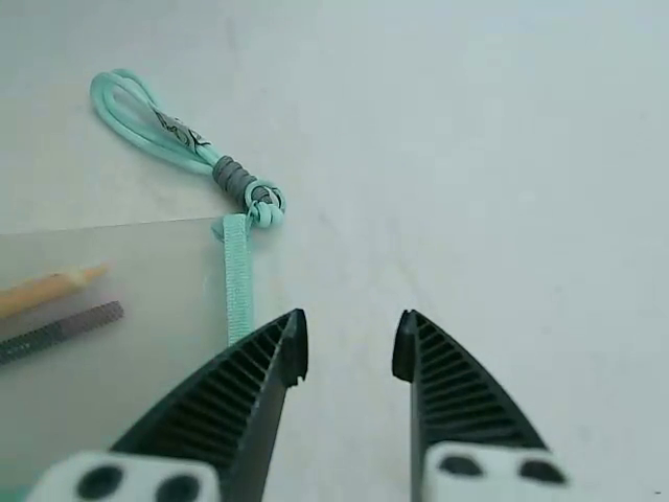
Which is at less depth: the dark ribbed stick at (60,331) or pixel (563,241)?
the dark ribbed stick at (60,331)

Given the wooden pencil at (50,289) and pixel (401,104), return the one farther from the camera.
pixel (401,104)

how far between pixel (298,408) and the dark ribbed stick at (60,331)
13.1 cm

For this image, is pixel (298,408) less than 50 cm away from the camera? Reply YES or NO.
YES

